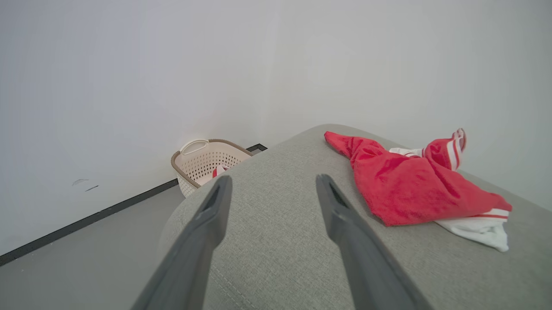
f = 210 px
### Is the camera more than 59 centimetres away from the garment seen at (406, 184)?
no

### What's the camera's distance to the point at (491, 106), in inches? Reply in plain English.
Measured from the camera, the point at (491, 106) is 19.9 inches away.

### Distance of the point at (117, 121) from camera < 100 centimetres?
yes

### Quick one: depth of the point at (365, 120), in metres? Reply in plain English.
Seen from the camera, the point at (365, 120) lies at a depth of 0.708 metres.

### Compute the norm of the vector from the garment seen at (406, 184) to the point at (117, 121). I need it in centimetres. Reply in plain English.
As the crow flies, the garment seen at (406, 184) to the point at (117, 121) is 76.0 centimetres.

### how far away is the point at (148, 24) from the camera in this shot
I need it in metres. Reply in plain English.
The point at (148, 24) is at a depth of 0.571 metres.

